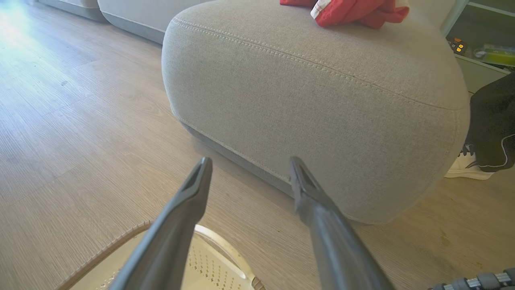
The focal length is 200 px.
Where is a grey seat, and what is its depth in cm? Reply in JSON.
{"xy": [322, 100], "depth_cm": 27.2}
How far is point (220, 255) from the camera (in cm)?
26.8
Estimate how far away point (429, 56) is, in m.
0.275
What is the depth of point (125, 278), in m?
0.056
